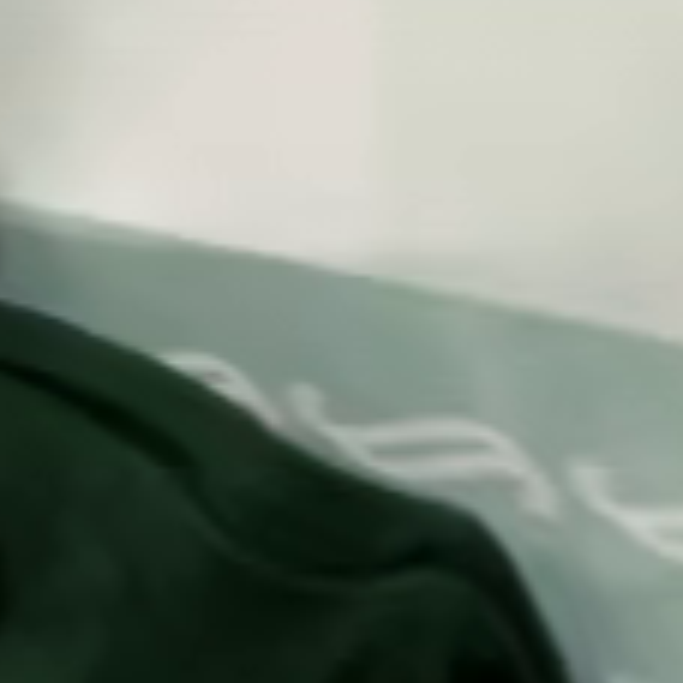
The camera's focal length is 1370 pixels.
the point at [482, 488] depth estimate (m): 0.16
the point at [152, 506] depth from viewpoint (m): 0.18
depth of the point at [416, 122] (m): 0.15
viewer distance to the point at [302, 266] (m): 0.16
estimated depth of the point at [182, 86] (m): 0.16
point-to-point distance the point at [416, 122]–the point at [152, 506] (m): 0.06
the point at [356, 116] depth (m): 0.15
